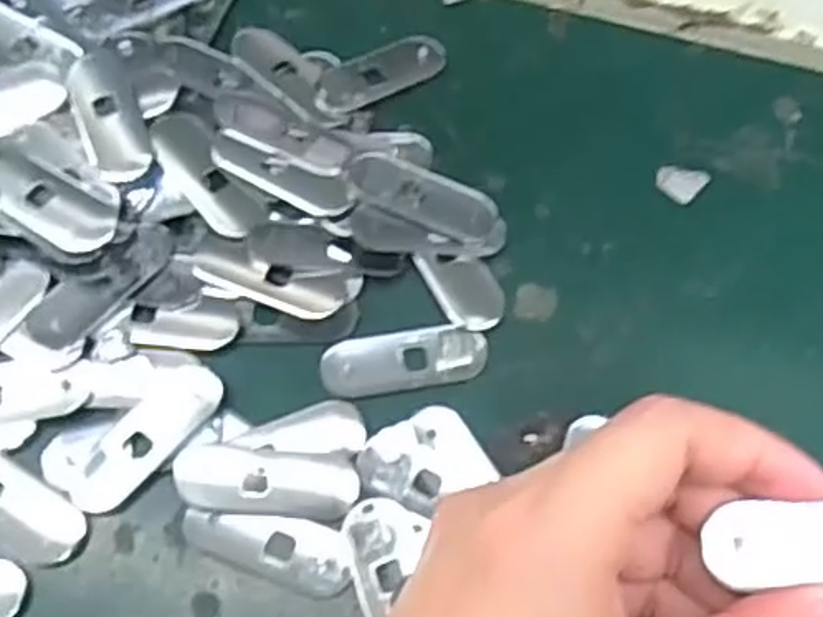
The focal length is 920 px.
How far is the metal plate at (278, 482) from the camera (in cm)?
26.5
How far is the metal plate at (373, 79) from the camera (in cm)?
33.0
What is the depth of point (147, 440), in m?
0.267
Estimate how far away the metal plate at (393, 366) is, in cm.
28.6
